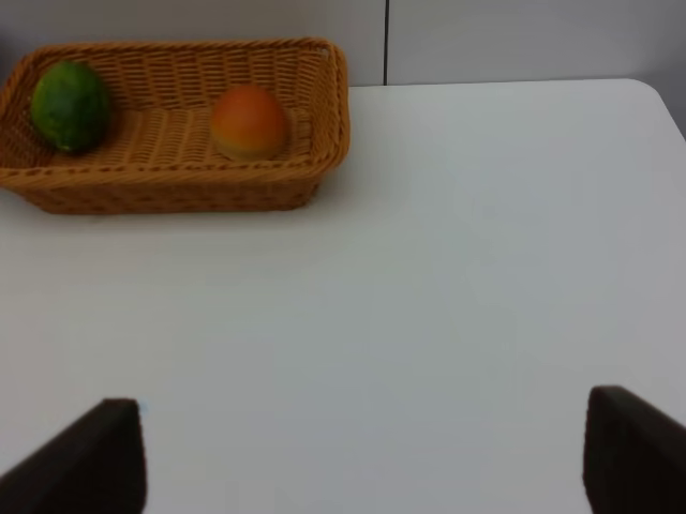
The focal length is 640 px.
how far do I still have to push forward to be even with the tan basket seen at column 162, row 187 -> 38.9 centimeters.
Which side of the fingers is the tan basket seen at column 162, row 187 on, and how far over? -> 14.3 centimeters left.
